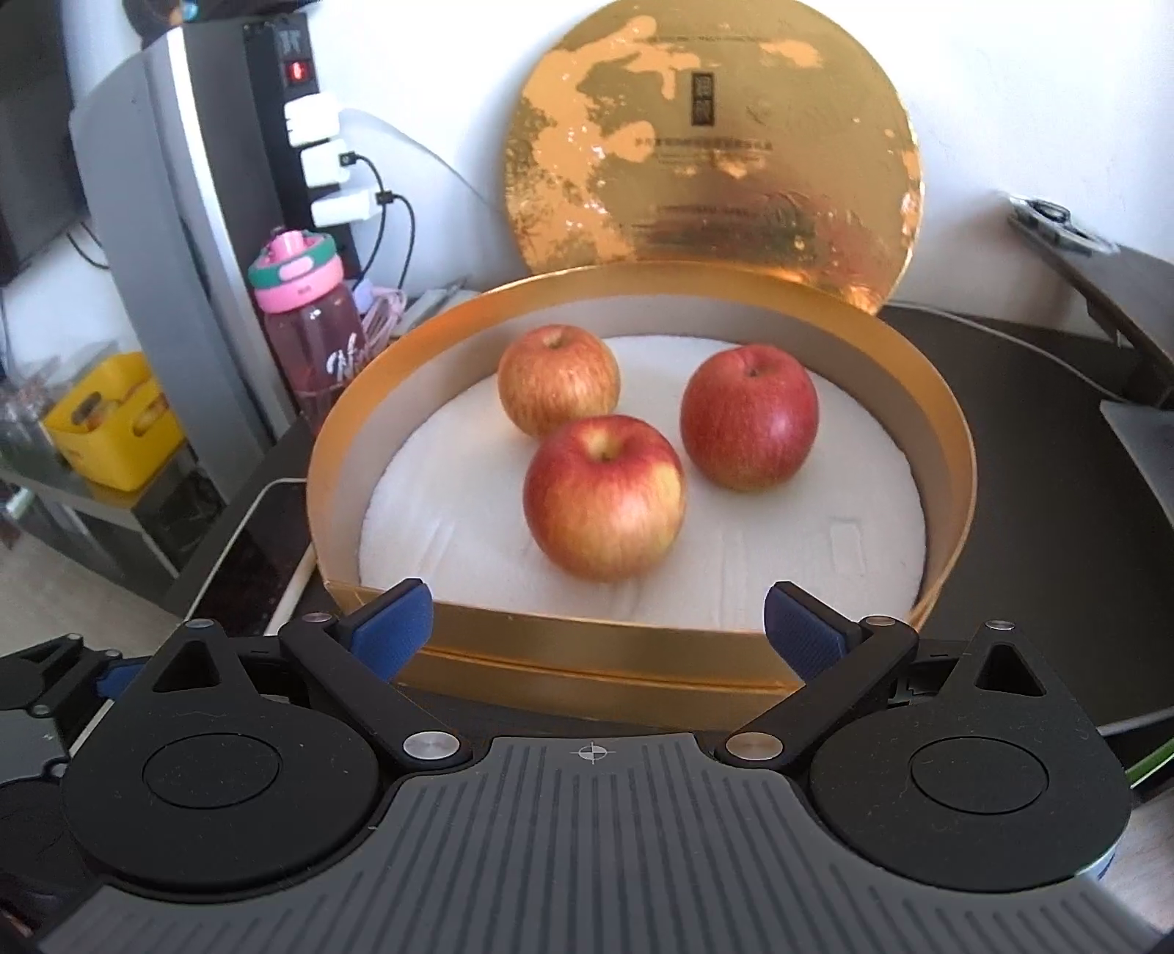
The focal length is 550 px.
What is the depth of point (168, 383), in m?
0.502
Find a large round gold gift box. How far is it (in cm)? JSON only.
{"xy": [544, 664], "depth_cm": 20.5}
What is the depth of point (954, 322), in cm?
48.1
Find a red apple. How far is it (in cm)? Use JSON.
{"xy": [605, 481], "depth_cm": 23.7}
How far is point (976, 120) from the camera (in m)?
0.355
